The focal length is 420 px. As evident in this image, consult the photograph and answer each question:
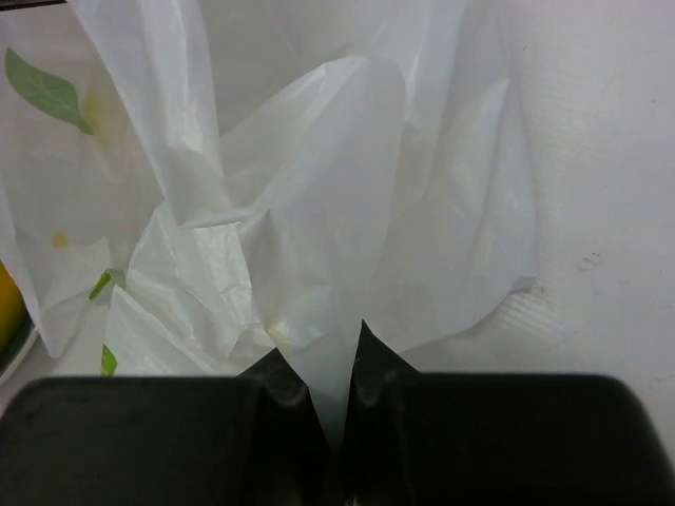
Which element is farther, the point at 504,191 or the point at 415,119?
the point at 415,119

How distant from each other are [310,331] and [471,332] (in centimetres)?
13.1

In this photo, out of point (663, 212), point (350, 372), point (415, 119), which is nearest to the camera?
point (350, 372)

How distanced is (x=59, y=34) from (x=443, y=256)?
234mm

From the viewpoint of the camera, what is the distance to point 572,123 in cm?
21.7

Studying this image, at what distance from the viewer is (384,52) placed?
258 mm

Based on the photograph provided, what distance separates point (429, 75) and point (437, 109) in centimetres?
2.2

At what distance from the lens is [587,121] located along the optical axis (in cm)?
21.5

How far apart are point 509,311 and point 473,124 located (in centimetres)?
10.3

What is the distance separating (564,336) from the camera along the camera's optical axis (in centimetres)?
19.9

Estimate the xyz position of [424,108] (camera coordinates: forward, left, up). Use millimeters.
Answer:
(240, -52, 83)

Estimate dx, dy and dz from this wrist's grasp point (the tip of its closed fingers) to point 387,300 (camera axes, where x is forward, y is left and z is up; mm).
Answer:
(75, -29, -6)

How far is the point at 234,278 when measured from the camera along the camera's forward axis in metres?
0.179

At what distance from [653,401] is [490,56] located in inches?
7.59

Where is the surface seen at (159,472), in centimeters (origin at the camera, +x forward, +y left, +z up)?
(2.9, 1.2, -1.6)

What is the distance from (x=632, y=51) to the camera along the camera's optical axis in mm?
214

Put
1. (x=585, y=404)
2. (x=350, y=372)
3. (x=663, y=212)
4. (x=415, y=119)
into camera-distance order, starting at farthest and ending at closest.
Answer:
1. (x=415, y=119)
2. (x=663, y=212)
3. (x=350, y=372)
4. (x=585, y=404)

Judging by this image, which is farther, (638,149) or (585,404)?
(638,149)

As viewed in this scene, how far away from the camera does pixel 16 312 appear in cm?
29.2

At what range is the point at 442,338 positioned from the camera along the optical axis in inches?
8.58

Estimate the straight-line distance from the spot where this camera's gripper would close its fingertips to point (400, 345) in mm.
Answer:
84

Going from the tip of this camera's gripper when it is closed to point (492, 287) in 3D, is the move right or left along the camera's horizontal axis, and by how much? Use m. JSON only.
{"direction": "right", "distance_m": 0.081}

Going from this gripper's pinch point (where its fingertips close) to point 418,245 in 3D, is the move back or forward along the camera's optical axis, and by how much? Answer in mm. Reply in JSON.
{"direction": "forward", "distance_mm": 78}

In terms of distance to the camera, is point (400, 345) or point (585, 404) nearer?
point (585, 404)

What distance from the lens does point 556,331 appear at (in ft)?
0.659

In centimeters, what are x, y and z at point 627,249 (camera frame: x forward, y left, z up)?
(19.8, -14.1, 0.1)

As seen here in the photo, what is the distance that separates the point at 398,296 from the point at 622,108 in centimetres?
15.0
